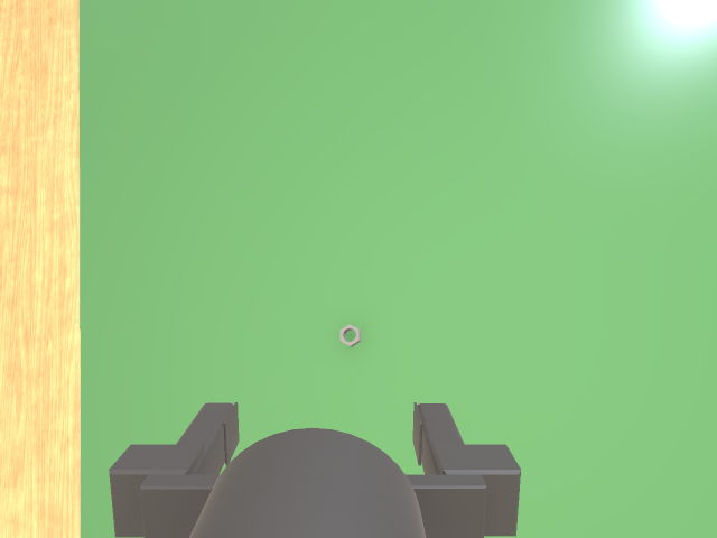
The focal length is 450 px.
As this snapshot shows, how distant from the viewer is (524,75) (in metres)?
0.252

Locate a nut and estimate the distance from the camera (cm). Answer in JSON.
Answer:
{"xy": [345, 331], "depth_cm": 22.7}

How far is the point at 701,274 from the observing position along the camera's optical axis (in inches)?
8.16

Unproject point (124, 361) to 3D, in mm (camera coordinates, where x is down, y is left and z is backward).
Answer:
(51, 129, -249)

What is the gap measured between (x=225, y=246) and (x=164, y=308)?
4.9 cm

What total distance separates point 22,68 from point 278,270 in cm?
201.4

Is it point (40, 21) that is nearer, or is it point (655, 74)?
point (655, 74)

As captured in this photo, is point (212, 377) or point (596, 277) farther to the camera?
point (212, 377)

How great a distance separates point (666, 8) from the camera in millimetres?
247

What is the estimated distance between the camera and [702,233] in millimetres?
212

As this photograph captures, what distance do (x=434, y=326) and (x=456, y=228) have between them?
5.3cm

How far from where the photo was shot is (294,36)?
29.0cm

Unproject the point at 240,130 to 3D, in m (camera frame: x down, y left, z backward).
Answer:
(-0.085, 0.073, -0.278)

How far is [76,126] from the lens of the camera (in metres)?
1.551

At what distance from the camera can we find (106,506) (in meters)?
0.228

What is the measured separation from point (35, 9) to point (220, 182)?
6.976ft

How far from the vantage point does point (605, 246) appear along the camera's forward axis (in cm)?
21.9

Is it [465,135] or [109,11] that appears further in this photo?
[109,11]
